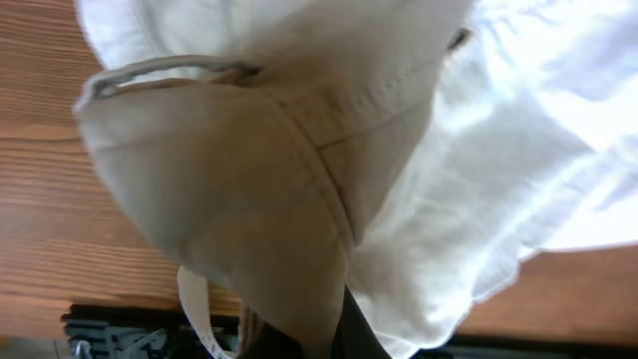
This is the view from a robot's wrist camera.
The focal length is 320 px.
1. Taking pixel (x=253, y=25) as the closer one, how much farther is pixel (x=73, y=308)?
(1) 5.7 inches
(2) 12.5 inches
1
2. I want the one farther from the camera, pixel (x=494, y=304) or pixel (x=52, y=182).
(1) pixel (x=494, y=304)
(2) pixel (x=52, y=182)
1
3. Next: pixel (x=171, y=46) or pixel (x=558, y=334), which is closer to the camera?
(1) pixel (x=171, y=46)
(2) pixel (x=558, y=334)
1
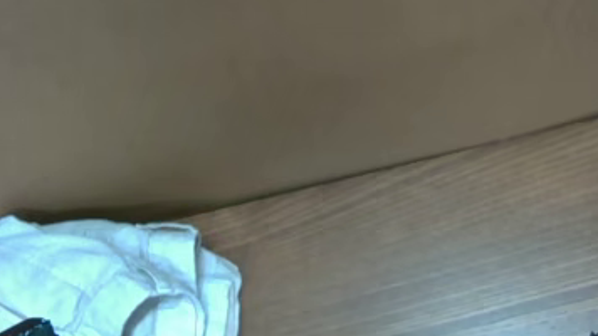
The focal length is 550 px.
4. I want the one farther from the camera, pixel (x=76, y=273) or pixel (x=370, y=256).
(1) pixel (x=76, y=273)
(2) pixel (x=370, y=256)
2
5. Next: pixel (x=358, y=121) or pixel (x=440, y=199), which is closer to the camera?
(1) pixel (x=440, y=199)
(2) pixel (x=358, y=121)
2
